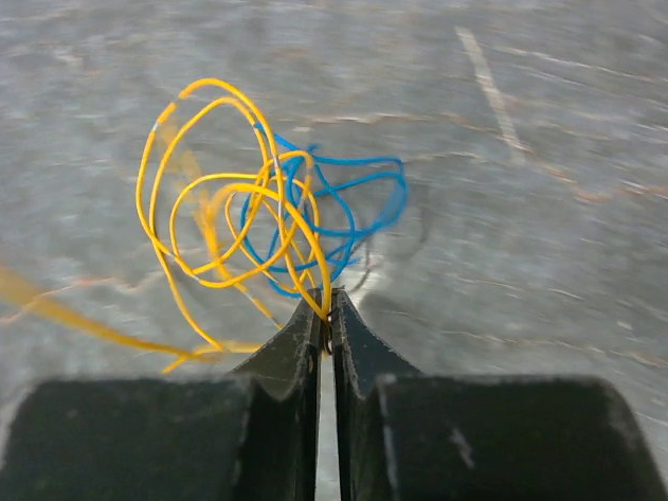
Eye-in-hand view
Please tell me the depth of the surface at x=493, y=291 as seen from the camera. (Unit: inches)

About 6.8 inches.

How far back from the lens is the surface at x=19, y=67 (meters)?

About 0.271 meters.

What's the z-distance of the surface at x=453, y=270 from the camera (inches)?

About 7.0 inches.

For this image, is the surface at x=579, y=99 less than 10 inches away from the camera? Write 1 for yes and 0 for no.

1

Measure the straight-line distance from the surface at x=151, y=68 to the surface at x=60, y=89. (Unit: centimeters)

About 6.9 centimeters.

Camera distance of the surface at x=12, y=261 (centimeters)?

About 25.4 centimeters.

